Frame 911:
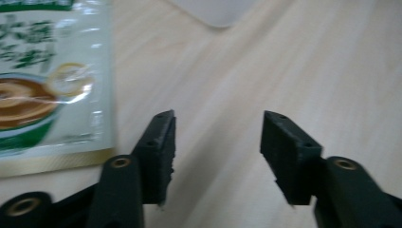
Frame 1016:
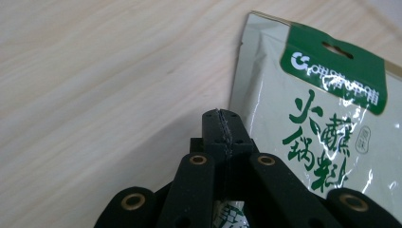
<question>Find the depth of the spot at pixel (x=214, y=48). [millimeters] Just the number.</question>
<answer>136</answer>
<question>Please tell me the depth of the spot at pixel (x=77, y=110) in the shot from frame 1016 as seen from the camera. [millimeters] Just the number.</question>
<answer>118</answer>
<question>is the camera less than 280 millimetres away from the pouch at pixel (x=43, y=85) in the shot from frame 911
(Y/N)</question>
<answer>Y</answer>
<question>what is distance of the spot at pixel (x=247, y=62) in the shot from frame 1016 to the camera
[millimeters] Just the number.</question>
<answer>122</answer>
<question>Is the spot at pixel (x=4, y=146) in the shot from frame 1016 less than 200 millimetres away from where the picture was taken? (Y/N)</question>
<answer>Y</answer>
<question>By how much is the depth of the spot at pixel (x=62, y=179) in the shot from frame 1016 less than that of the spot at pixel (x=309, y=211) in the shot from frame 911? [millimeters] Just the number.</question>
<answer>32</answer>
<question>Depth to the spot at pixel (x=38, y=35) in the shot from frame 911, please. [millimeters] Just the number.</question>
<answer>160</answer>
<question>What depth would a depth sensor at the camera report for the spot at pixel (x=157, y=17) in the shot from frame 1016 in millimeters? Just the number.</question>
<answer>137</answer>
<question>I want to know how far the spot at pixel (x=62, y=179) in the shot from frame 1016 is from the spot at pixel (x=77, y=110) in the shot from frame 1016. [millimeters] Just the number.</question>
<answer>38</answer>
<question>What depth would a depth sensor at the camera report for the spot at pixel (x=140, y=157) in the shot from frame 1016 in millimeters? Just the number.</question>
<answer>113</answer>
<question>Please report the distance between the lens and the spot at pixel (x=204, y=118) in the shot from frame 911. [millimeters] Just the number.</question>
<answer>157</answer>
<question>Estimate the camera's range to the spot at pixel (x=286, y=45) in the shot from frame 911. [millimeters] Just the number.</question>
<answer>191</answer>
